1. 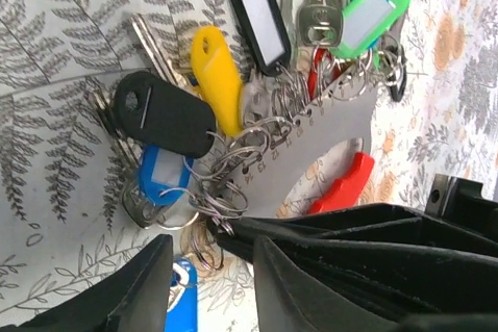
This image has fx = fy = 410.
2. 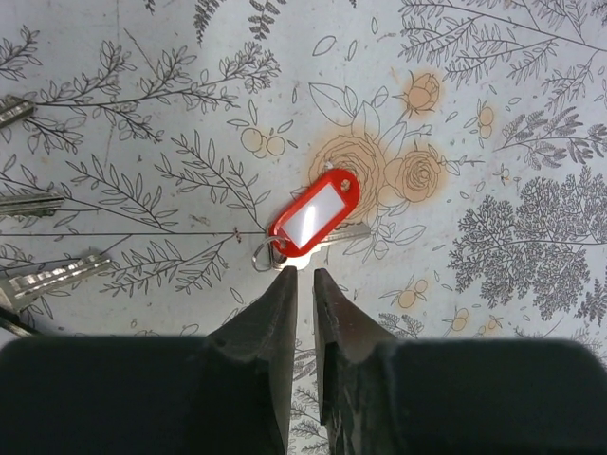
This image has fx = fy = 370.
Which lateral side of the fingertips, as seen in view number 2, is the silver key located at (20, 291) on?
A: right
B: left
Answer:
B
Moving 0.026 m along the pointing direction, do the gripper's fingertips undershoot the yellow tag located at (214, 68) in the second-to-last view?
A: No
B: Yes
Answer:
B
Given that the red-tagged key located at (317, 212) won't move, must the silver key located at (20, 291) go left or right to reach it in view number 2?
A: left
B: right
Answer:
B
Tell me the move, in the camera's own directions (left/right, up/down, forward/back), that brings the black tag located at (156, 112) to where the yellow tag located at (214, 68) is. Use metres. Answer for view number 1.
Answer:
Right: 0.019 m / up: 0.020 m / forward: 0.017 m.
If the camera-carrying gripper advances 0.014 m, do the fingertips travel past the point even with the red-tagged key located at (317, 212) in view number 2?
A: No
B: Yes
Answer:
A
